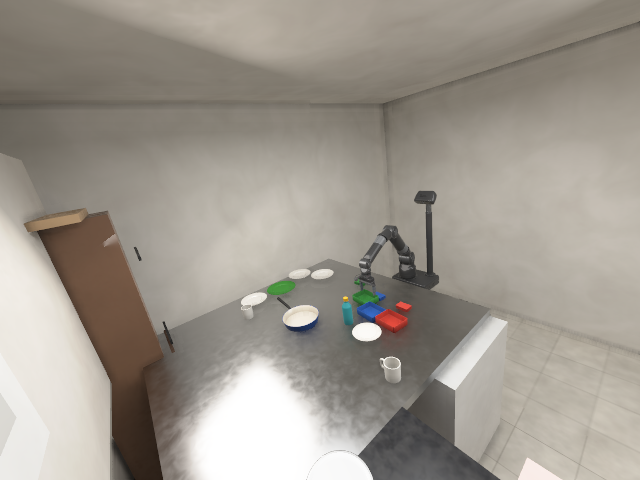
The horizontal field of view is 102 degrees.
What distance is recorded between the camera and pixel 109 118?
69.13 inches

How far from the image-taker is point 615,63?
1859 millimetres

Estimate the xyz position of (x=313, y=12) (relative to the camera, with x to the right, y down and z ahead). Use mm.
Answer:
(-26, -904, 1034)

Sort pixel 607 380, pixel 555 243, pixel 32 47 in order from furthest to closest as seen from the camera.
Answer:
pixel 555 243
pixel 607 380
pixel 32 47

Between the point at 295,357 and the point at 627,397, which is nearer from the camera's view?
the point at 295,357

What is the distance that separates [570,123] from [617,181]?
1.874 ft

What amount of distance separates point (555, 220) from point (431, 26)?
2104 millimetres

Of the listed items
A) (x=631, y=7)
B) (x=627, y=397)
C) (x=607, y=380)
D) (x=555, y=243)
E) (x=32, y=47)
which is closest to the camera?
(x=32, y=47)

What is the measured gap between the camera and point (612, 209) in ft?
6.827

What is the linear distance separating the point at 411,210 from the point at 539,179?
1.380m

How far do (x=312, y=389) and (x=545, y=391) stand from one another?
1991 mm

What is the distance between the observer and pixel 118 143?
1804mm

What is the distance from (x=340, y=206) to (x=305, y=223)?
0.550 meters

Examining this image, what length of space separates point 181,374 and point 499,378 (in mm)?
1970

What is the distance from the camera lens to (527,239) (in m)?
2.586

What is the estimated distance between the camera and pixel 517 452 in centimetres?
167.3

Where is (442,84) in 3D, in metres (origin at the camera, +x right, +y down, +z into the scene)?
(1.300, -1.650, 2.762)

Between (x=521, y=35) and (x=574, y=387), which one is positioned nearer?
(x=521, y=35)

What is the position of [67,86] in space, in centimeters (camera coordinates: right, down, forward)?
(-133.1, -80.9, 137.2)

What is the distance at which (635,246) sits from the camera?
204.5 centimetres

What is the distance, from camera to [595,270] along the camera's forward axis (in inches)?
89.22

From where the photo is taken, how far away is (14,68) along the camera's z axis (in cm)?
110.9
